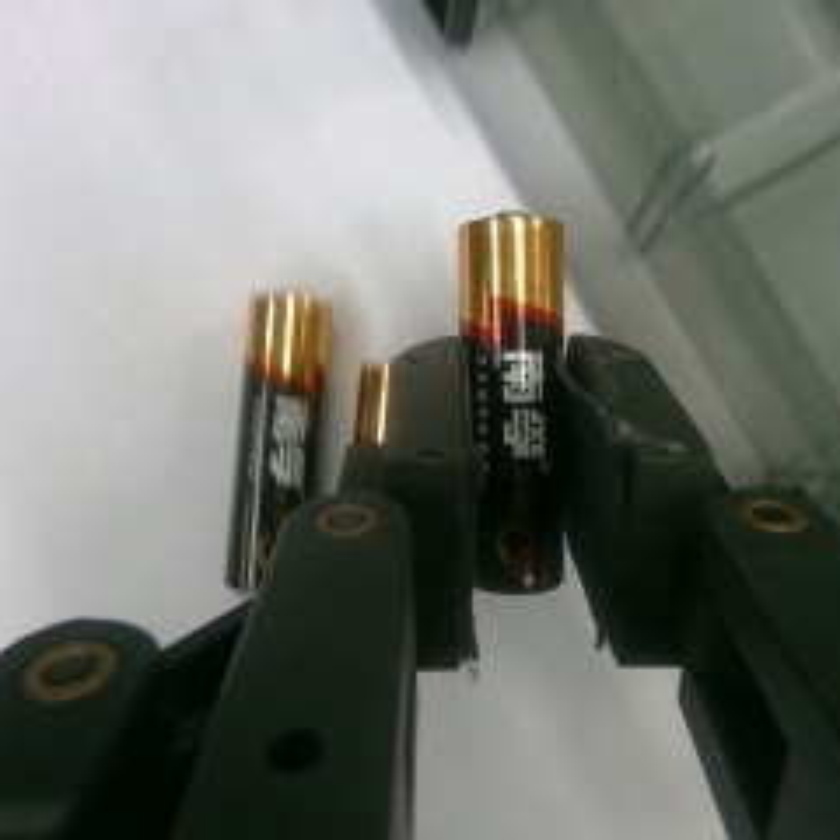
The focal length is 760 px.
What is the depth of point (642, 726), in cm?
13.3
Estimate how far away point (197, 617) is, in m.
0.136
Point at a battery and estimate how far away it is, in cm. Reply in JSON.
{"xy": [292, 323], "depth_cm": 12.6}
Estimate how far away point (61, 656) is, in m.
0.057
